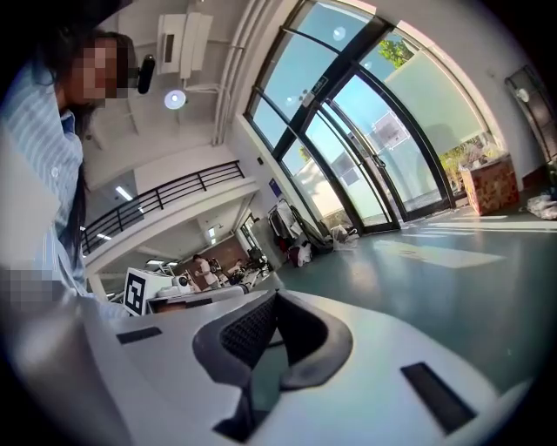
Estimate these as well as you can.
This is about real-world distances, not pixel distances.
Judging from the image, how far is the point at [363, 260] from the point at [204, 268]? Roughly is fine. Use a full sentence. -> distance from the point at [363, 260] to the point at [204, 268] is roughly 3.3m
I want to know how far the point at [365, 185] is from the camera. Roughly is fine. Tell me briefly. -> The camera is separated from the point at [365, 185] by 1.9m.
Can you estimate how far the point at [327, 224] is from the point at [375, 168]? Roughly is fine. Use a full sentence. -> Measured in 3D, the distance from the point at [375, 168] to the point at [327, 224] is 1.6m.
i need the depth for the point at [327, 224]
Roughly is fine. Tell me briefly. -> The point at [327, 224] lies at roughly 2.9m from the camera.
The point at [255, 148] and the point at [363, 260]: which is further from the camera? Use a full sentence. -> In this photo, of the point at [255, 148] and the point at [363, 260], the more distant one is the point at [255, 148].
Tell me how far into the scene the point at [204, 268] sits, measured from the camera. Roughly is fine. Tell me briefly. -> The point at [204, 268] sits 3.0m from the camera.
